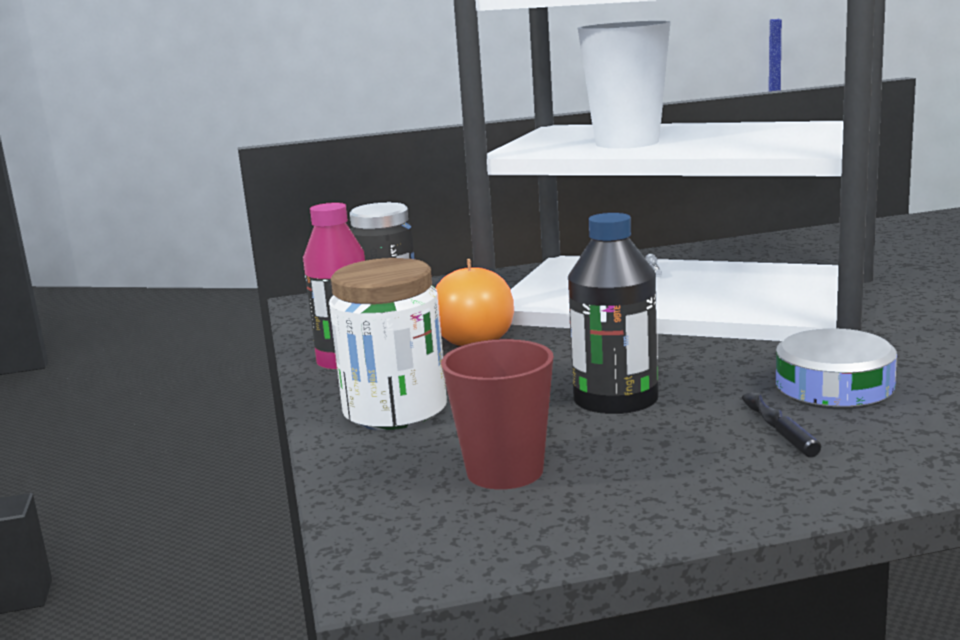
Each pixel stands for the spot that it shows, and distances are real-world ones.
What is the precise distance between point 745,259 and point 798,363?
1.305 feet

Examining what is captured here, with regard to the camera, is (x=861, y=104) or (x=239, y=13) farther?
(x=239, y=13)

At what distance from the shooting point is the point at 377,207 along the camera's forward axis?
106.9 centimetres

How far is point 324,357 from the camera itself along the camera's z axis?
3.047ft

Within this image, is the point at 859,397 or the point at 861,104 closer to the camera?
the point at 859,397

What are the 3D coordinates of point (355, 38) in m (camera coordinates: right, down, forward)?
(-0.481, -1.087, 4.143)

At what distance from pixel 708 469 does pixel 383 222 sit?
46.0 cm

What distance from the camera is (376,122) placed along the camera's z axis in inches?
166.56

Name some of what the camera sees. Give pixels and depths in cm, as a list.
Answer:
- bottle (613,321): 77.1 cm
- jar (387,343): 76.8 cm

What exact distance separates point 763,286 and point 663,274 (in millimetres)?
105

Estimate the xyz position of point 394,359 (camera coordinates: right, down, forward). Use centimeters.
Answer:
(-6.2, 2.8, 77.2)

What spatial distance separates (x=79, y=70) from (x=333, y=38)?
116.2cm

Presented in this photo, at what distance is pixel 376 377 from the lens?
0.78 meters

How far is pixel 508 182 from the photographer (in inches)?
55.99

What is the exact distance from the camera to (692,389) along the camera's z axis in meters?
0.83

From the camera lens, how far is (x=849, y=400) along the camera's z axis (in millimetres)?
765

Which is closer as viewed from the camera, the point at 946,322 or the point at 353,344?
the point at 353,344

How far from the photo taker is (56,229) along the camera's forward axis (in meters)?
4.79
